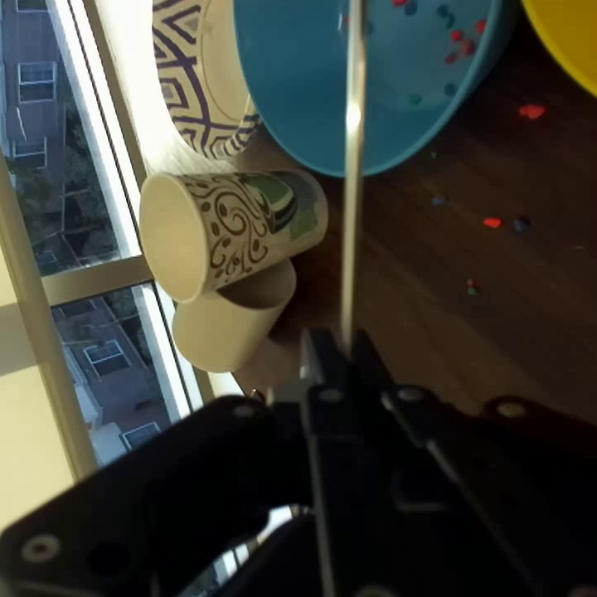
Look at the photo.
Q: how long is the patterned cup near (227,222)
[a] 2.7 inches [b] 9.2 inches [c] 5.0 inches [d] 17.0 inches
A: c
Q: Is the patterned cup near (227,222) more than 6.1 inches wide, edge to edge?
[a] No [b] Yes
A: a
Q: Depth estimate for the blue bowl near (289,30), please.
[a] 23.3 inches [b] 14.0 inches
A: b
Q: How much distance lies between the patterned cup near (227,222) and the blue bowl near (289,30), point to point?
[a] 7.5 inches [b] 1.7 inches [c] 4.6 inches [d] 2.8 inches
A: c
